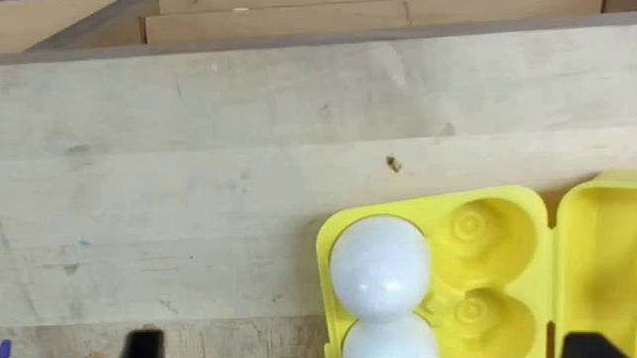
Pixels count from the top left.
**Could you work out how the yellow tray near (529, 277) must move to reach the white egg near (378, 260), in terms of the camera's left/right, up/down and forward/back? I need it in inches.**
2.9 to the left, then 0.3 up, then 0.9 back

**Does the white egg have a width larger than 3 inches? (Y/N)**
N

